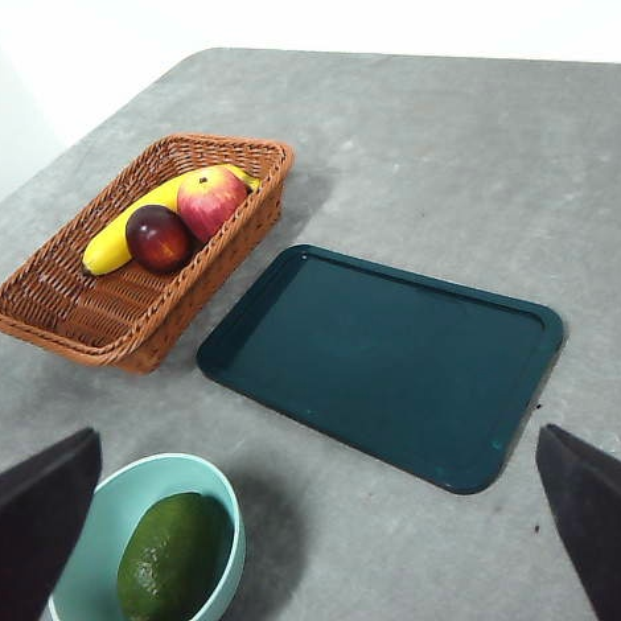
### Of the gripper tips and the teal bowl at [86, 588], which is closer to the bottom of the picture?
the teal bowl at [86, 588]

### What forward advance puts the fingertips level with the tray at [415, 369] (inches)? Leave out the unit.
11.9

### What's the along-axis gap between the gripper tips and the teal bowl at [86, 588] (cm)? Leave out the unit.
18.2

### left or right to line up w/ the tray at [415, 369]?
right

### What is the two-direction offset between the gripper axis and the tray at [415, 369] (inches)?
right: 2.9; down: 5.5

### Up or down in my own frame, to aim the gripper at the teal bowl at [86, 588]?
down

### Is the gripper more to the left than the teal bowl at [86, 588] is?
no

